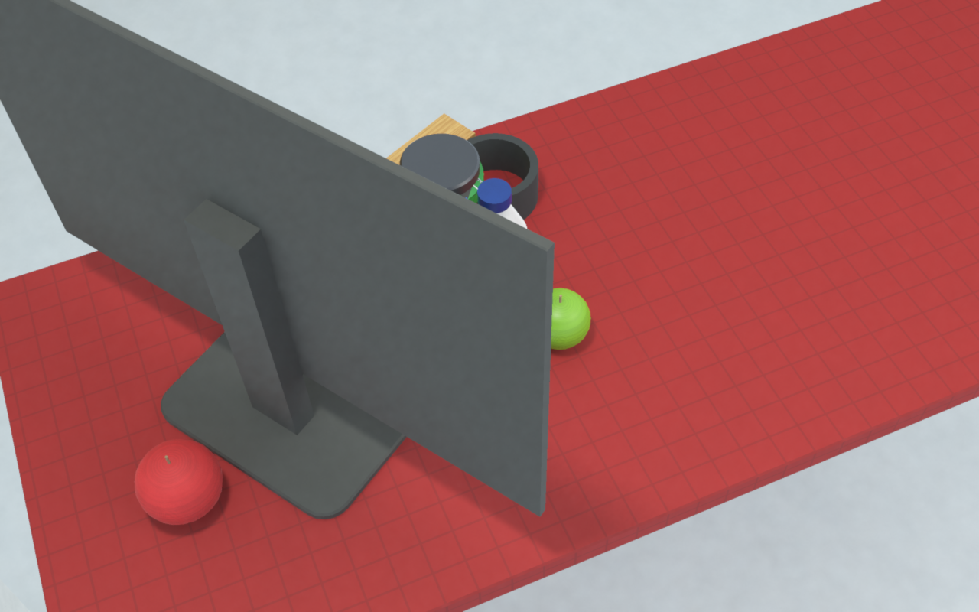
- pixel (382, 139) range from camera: 232cm.
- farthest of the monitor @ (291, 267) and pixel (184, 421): Pixel (184, 421).
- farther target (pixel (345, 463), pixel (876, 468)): Pixel (876, 468).
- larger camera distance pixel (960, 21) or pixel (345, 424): Pixel (960, 21).
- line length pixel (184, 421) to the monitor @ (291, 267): 28cm.
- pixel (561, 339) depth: 108cm.
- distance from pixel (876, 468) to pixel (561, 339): 98cm.
